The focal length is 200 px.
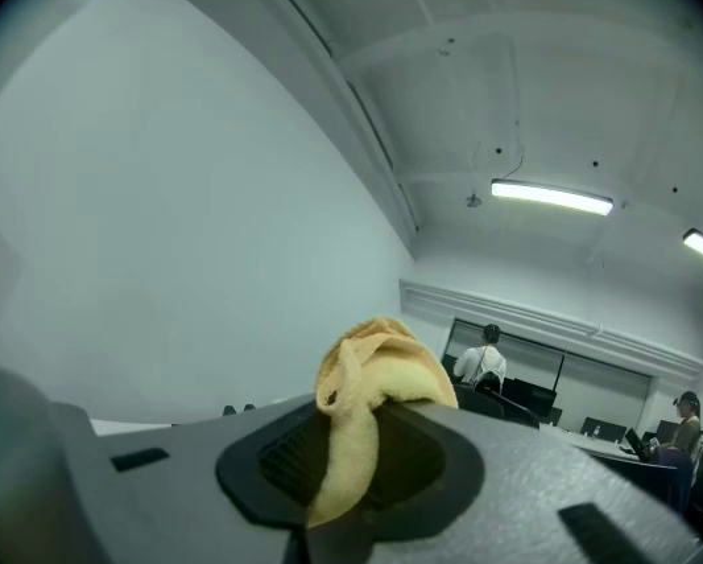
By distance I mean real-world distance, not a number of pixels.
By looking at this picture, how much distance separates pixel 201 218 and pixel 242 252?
304mm

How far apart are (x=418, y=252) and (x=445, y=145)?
1.812 meters

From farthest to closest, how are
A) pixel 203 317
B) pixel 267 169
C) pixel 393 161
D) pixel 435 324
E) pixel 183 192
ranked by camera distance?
pixel 435 324 → pixel 393 161 → pixel 267 169 → pixel 203 317 → pixel 183 192

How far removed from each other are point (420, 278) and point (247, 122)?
3.076 metres

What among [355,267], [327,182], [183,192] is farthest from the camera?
[355,267]

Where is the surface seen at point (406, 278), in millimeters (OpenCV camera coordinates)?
(900, -69, 3165)

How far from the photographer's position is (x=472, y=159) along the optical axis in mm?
1991

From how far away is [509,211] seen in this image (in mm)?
2316

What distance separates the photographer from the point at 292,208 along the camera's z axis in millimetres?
1337

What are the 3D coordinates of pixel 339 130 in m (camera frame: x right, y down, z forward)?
(-0.124, -1.615, 1.845)

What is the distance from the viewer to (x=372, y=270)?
7.631 ft

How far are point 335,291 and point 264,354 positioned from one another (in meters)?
0.846

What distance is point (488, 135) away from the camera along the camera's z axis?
1.621 m

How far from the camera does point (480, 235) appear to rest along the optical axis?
291.4 cm

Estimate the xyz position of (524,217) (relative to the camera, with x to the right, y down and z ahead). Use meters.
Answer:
(2.412, -0.942, 2.221)

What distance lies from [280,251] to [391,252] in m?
1.698

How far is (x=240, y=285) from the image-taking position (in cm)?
112.0

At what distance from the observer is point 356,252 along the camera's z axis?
80.21 inches

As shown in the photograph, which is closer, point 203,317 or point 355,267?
point 203,317

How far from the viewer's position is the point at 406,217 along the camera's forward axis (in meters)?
3.228

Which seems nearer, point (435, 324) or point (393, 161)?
point (393, 161)

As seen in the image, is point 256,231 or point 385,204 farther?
point 385,204

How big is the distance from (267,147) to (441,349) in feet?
10.724
